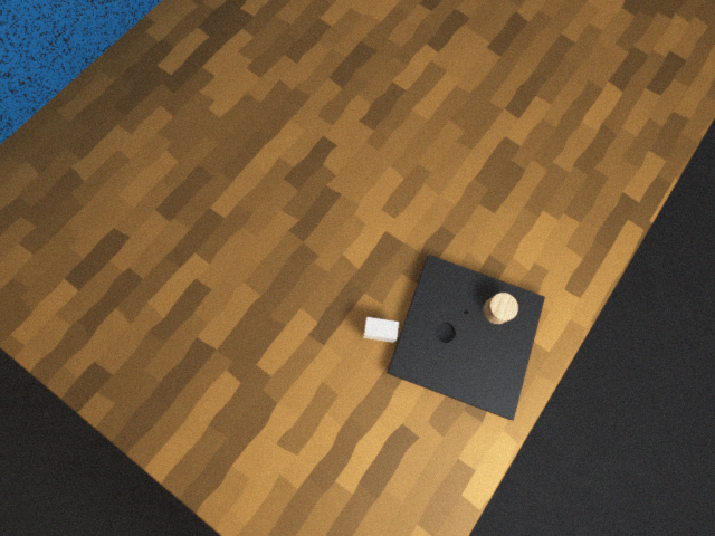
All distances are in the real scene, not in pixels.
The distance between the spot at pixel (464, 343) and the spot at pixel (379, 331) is 133 millimetres.
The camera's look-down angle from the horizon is 74 deg.
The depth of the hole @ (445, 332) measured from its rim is 13 millimetres.
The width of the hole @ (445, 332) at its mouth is 31 millimetres.
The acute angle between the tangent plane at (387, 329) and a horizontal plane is 0 deg.
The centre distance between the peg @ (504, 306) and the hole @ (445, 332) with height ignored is 88 millimetres.
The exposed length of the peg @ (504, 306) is 35 millimetres.
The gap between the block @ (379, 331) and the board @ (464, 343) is 6 millimetres.
